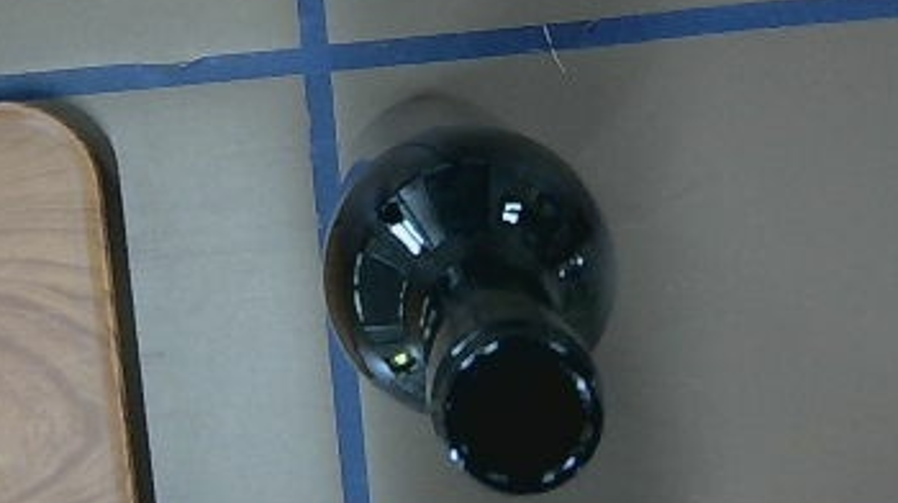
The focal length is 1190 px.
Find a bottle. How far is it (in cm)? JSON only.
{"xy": [465, 242], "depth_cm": 27.4}
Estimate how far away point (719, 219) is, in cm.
44.4
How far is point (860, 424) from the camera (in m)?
0.452
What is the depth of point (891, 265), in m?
0.445
